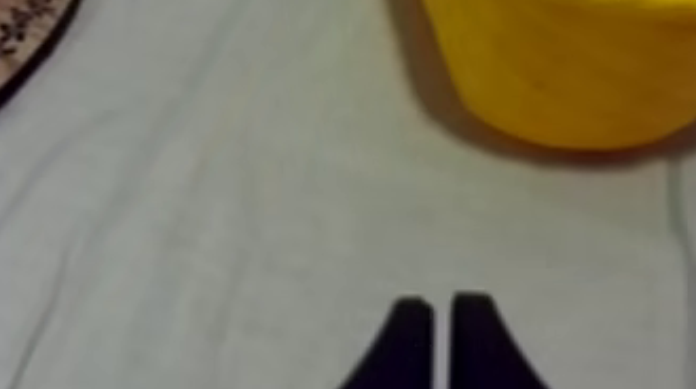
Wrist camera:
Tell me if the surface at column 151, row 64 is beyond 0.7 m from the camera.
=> Nope
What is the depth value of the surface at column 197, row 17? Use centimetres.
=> Its depth is about 39 cm.
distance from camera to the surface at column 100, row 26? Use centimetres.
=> Close to 37 cm.
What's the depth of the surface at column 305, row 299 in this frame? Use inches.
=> Roughly 12 in from the viewpoint.
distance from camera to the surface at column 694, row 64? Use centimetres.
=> 31 cm, roughly.
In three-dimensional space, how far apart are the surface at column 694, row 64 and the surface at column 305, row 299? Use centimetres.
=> That's roughly 18 cm.
